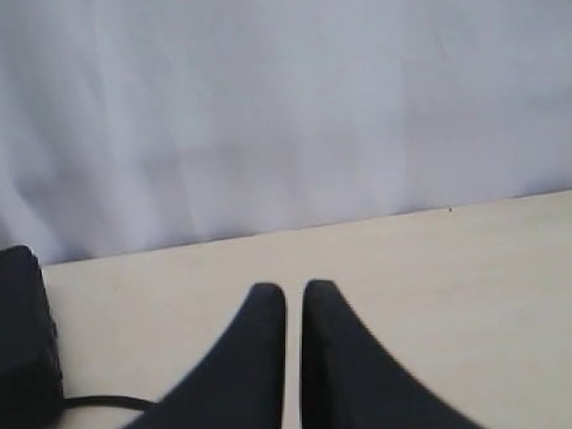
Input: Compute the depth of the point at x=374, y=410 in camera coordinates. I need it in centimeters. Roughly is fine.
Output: Measured from the camera, the point at x=374, y=410 is 7 cm away.
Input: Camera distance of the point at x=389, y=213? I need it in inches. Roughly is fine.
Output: The range from the camera to the point at x=389, y=213 is 30 in.
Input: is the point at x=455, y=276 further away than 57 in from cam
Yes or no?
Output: No.
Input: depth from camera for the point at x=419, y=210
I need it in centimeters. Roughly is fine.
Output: The point at x=419, y=210 is at a depth of 76 cm.
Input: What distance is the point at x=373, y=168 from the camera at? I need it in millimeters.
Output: The point at x=373, y=168 appears at a camera distance of 737 mm.
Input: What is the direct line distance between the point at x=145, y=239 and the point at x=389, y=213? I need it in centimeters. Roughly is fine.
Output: The distance of the point at x=145, y=239 from the point at x=389, y=213 is about 30 cm.
